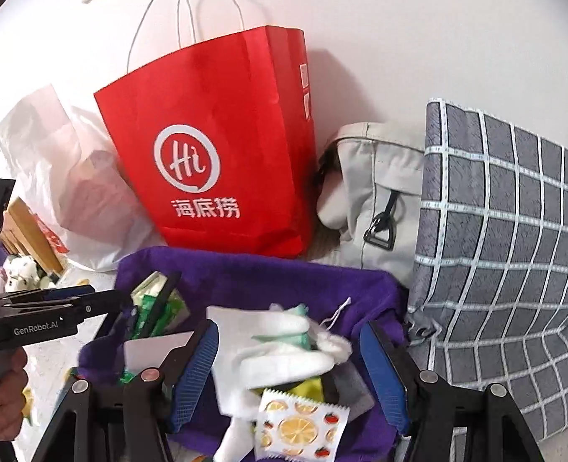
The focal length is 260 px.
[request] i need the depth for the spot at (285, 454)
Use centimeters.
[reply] Approximately 14.0 centimeters
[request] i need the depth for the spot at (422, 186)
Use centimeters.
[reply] Approximately 18.2 centimeters
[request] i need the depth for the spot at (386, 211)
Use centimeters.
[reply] Approximately 24.5 centimeters
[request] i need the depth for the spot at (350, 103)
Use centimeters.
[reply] Approximately 29.5 centimeters
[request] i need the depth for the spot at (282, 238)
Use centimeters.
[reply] Approximately 30.6 centimeters
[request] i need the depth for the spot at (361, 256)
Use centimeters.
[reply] Approximately 27.4 centimeters
